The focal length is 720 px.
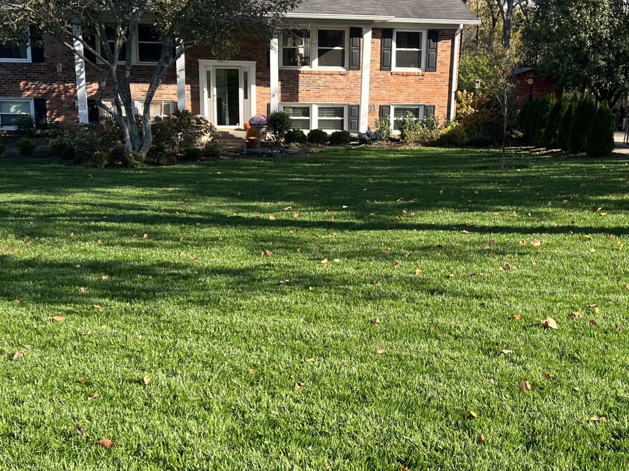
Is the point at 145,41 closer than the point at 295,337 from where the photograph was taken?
No

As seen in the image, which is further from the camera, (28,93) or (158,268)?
(28,93)

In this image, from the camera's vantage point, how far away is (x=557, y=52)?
1024 inches

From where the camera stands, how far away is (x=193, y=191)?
13.5 meters

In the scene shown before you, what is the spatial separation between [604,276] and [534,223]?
2685 millimetres

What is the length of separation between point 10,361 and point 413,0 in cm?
2379

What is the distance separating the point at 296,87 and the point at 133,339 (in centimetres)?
2040

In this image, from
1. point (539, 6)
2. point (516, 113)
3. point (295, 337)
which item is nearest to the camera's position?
point (295, 337)

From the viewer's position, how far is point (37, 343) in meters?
5.29

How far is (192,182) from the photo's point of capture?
14831 mm

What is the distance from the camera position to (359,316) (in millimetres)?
5731

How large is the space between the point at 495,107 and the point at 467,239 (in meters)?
16.8

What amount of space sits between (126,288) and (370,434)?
3638 millimetres

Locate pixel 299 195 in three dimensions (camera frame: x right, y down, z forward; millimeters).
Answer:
(-251, -695, 12713)

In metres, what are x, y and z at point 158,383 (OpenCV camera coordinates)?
(-0.98, 0.93, 4.55)

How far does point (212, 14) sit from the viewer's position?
16.7 meters

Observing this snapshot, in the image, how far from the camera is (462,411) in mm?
4029

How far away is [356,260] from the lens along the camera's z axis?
25.0 feet

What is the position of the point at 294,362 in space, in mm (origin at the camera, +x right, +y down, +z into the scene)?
(-132, 852, 4807)

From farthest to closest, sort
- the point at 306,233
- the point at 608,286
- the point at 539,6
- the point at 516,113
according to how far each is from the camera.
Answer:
the point at 539,6 > the point at 516,113 > the point at 306,233 > the point at 608,286

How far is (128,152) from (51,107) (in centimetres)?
692

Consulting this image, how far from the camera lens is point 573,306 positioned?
5.82 m

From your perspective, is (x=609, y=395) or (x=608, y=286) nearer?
(x=609, y=395)
